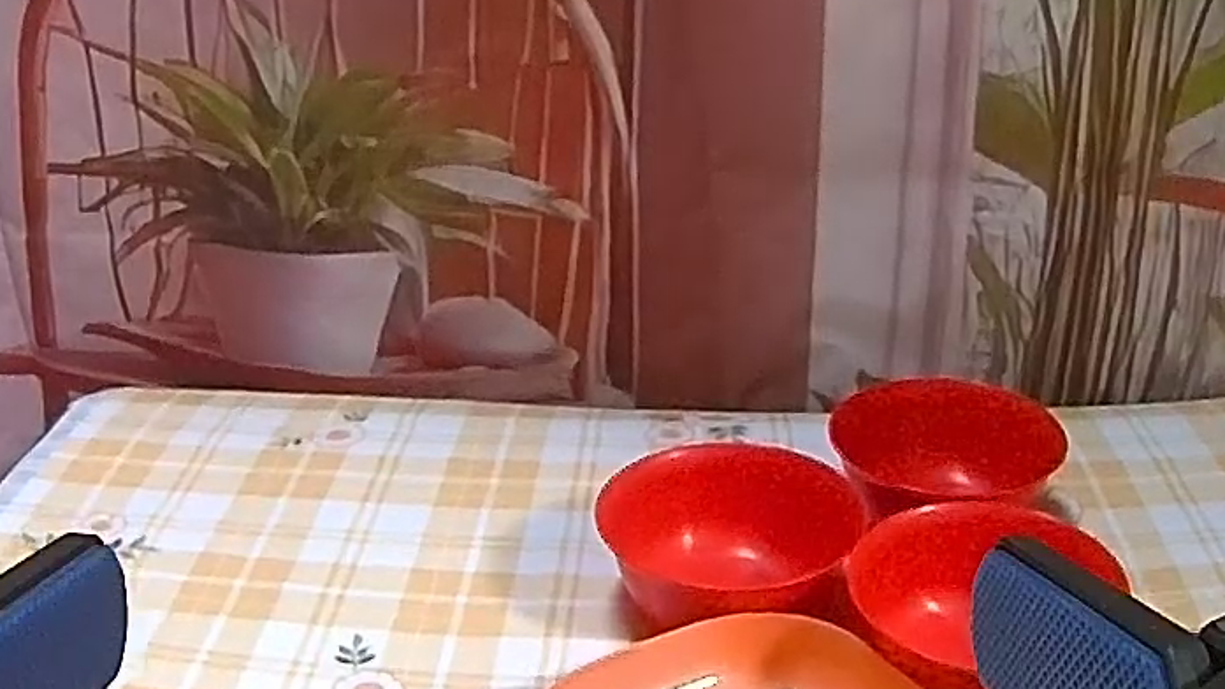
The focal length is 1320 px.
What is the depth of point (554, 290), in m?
0.849
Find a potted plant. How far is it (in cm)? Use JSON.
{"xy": [310, 187], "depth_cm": 84.1}
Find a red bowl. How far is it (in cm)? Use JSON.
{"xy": [710, 528], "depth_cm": 60.7}
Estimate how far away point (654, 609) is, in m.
0.545
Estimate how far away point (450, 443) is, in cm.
73.6
